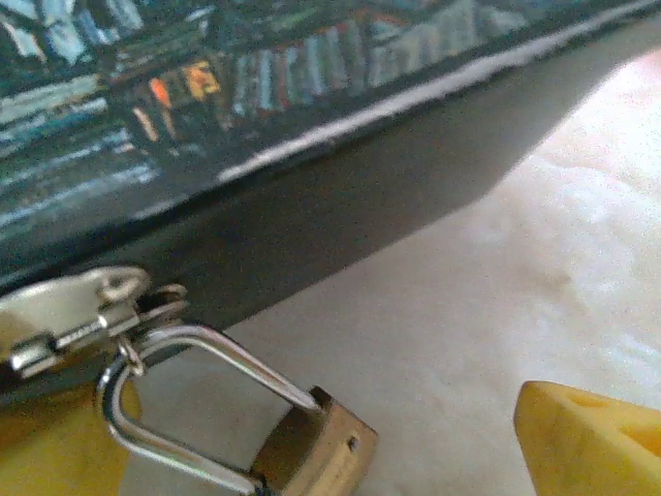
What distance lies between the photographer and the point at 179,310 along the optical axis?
2.89 inches

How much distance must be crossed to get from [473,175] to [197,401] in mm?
97

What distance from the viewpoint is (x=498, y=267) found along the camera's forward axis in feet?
0.45

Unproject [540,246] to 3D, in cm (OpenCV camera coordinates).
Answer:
(7.5, -0.2, 14.0)

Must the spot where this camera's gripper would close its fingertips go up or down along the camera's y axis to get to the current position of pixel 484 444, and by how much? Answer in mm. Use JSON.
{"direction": "down", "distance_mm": 22}

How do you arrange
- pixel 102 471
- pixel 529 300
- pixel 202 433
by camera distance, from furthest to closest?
pixel 529 300
pixel 202 433
pixel 102 471

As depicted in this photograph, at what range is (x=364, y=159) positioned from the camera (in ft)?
0.18

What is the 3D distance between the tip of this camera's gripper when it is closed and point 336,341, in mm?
31

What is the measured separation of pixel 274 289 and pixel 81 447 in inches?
2.03

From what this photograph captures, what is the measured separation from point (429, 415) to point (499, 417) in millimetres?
22

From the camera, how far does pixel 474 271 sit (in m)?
0.14

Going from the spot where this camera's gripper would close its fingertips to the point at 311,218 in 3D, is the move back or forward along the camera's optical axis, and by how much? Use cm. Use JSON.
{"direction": "back", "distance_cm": 2.7}

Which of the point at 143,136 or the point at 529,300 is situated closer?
the point at 143,136

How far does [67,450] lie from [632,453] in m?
0.09

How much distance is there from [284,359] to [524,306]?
79 millimetres

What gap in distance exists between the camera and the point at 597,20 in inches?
2.19

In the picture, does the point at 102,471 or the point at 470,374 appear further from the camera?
the point at 470,374

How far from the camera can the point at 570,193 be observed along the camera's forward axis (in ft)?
0.48

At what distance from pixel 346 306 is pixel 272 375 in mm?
46

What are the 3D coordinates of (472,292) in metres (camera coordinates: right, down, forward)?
(0.049, 0.014, 0.132)

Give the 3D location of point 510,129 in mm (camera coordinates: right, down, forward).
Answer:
(37, -24, 79)

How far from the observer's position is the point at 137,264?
0.157ft

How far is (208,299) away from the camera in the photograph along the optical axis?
0.08m

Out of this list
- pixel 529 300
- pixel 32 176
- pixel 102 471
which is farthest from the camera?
pixel 529 300

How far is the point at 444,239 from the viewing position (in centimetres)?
13.8

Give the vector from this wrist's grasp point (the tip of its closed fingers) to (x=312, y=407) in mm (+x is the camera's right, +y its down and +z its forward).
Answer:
(-3, 2, 1)
